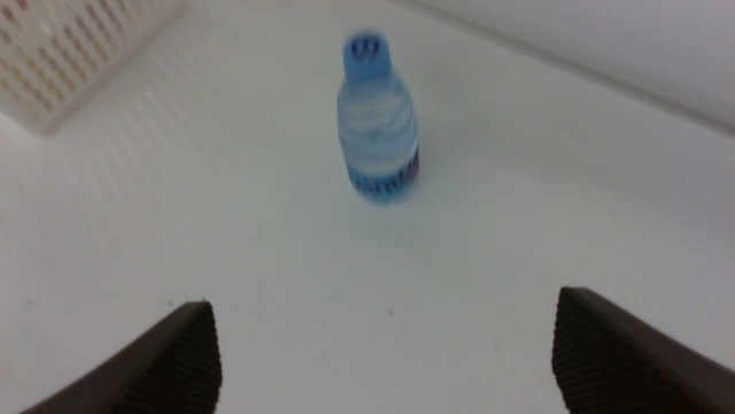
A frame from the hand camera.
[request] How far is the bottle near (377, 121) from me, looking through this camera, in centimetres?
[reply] Close to 39.1 centimetres.
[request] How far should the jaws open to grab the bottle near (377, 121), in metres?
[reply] Maybe 0.062 metres.
